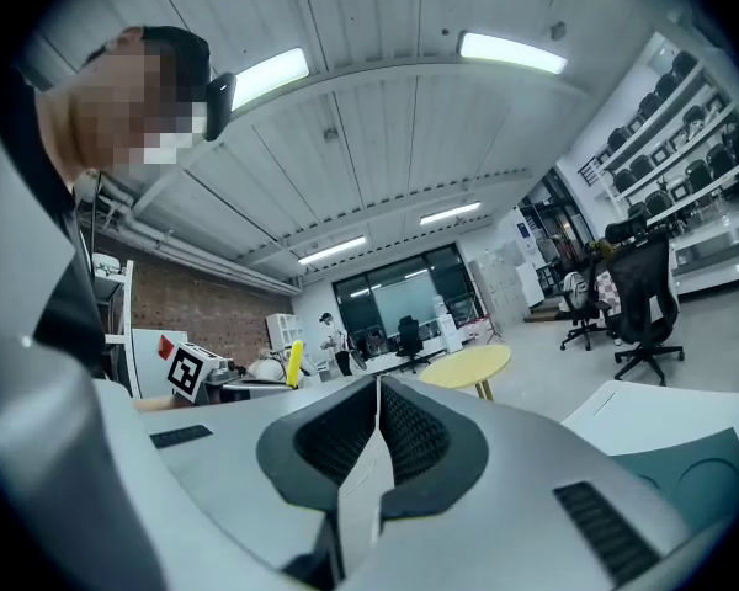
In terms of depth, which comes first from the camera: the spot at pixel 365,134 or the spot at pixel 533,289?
spot at pixel 365,134
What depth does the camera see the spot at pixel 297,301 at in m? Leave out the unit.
4.71
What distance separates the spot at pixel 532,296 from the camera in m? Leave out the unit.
3.54
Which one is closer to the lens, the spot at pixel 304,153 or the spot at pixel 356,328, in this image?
spot at pixel 304,153
